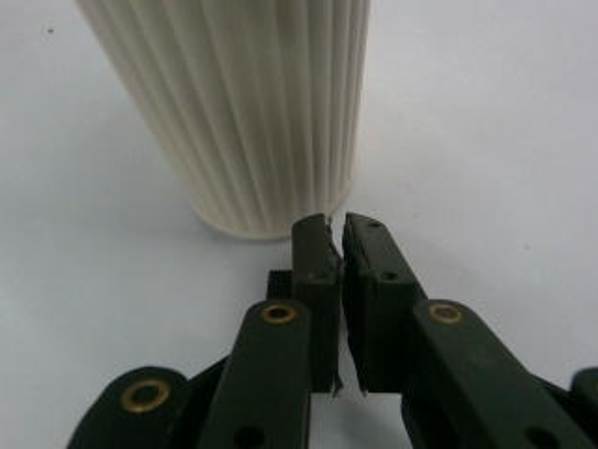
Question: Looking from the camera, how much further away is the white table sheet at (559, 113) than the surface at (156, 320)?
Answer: Around 0.9 inches, I think.

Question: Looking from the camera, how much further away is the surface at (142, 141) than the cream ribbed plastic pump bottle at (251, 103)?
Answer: Around 2.5 inches, I think.

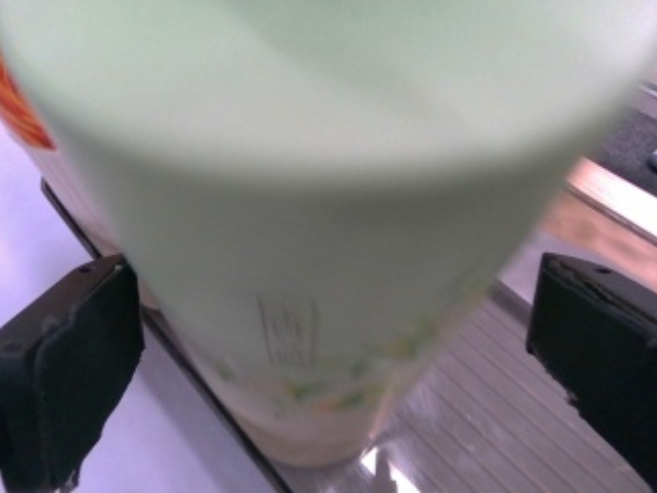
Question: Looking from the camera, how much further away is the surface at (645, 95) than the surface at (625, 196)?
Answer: Around 41.7 inches, I think.

